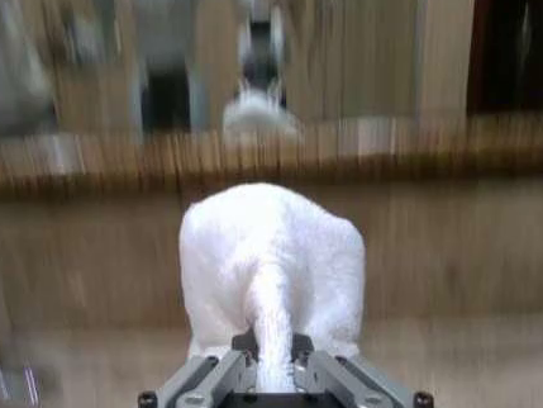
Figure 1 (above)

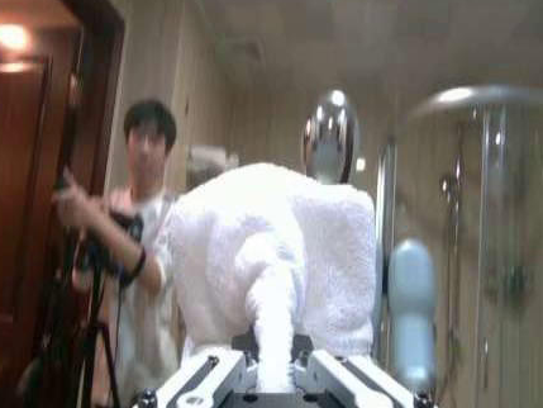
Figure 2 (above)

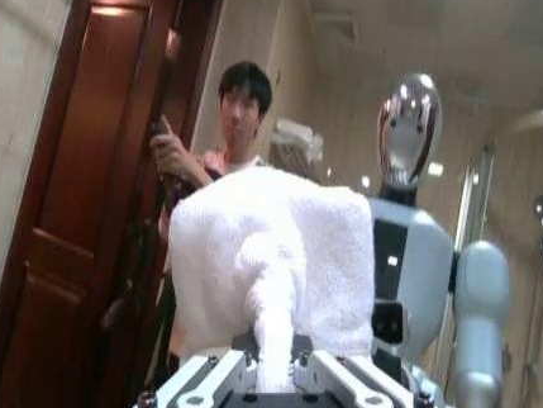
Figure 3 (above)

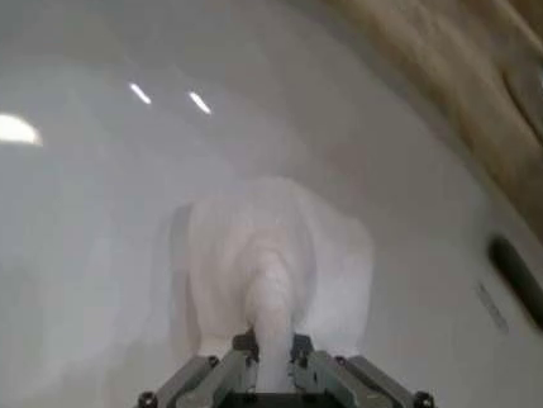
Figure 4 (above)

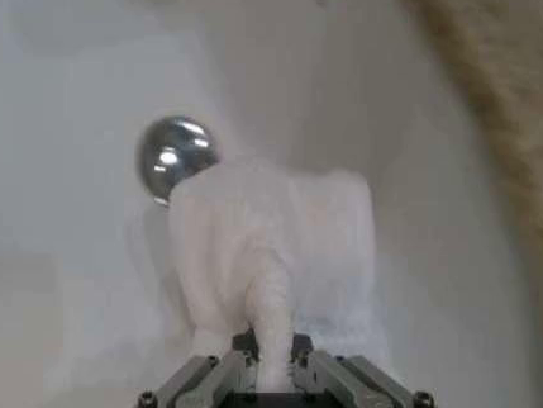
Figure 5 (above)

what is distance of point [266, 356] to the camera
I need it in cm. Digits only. 17.5
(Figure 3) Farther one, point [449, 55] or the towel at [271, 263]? point [449, 55]
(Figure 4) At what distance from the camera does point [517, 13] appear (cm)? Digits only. 29.2
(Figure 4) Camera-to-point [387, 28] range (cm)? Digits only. 24.0
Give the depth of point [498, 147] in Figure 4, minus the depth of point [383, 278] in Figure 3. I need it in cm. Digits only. -61.5
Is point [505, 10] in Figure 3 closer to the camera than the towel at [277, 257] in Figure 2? No
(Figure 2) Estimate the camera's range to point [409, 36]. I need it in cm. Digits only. 220.2
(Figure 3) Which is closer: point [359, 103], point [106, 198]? point [106, 198]
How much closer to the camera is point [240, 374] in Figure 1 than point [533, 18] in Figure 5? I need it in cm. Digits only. 4.6
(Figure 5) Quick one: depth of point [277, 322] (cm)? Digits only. 18.2
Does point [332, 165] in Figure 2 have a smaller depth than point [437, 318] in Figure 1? No
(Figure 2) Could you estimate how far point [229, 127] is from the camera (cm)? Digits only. 270.4
